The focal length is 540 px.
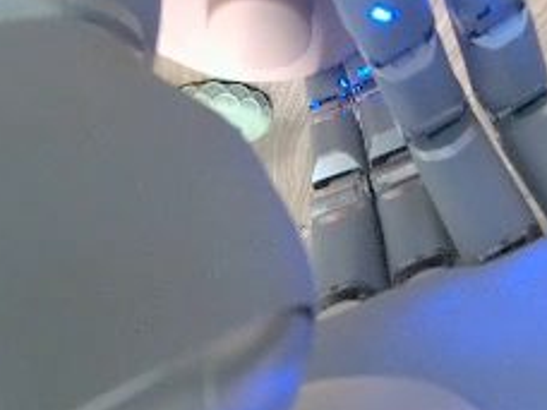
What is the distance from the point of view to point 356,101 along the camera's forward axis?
150mm

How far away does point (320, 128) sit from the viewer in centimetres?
15.3

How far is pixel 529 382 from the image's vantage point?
0.199ft

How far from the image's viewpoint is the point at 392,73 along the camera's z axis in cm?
10.6

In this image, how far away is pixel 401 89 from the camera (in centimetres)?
10.7

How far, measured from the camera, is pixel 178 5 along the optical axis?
12.6 centimetres

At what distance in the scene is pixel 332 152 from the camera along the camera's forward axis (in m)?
0.146

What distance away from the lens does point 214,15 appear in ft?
0.406

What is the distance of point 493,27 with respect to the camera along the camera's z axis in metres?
0.099
